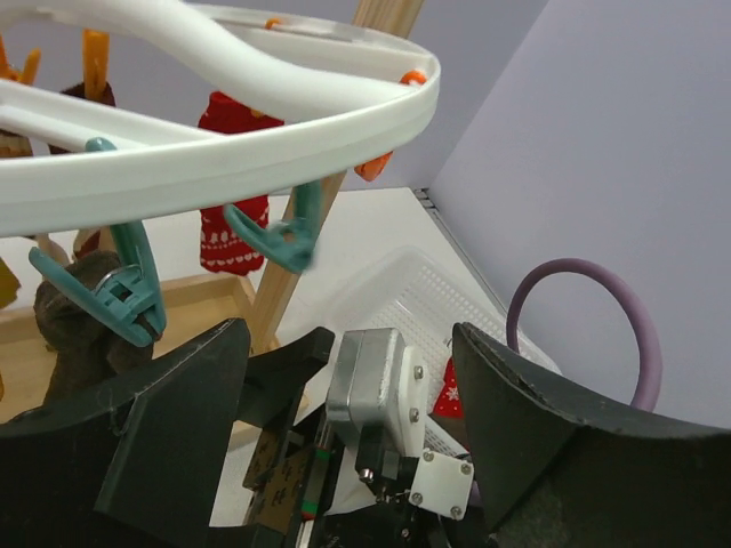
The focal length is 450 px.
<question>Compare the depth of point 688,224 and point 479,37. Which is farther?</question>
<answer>point 479,37</answer>
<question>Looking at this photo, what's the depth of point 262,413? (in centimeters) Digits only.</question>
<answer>27.0</answer>
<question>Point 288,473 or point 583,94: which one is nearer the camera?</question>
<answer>point 288,473</answer>
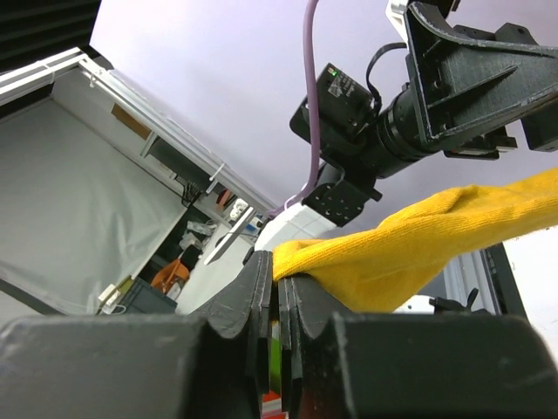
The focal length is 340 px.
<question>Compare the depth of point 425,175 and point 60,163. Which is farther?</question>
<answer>point 60,163</answer>
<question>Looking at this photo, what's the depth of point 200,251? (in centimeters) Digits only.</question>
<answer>320.4</answer>
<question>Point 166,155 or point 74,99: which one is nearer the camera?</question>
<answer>point 166,155</answer>
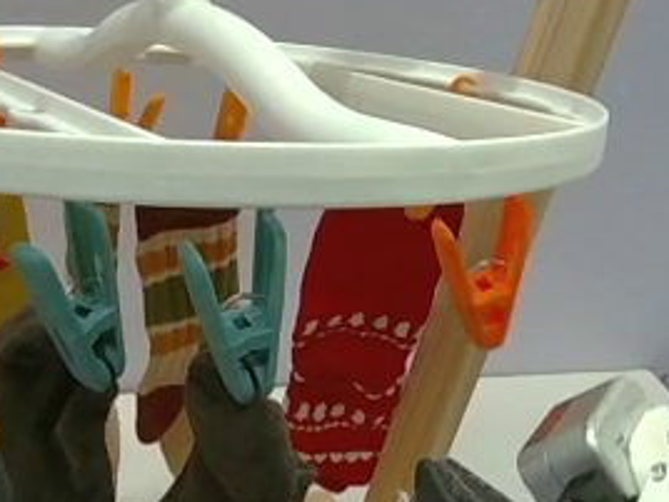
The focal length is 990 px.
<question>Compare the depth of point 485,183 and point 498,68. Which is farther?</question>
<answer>point 498,68</answer>
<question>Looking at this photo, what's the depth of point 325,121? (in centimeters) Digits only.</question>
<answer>31.5</answer>
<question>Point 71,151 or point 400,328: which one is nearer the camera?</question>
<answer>point 71,151</answer>
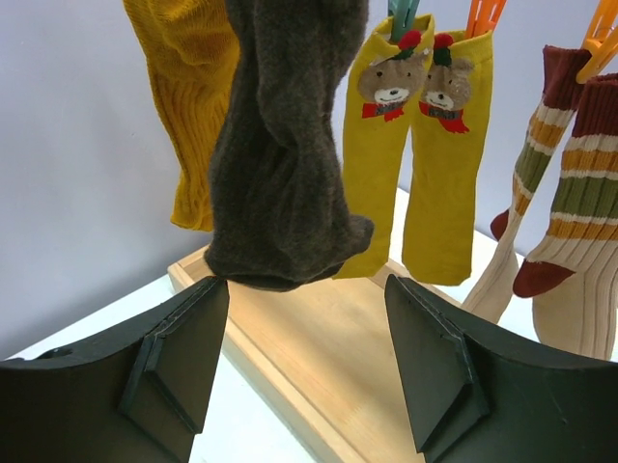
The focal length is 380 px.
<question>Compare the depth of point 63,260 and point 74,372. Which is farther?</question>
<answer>point 63,260</answer>
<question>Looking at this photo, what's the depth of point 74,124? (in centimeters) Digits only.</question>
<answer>41.0</answer>
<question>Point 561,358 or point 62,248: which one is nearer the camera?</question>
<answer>point 561,358</answer>
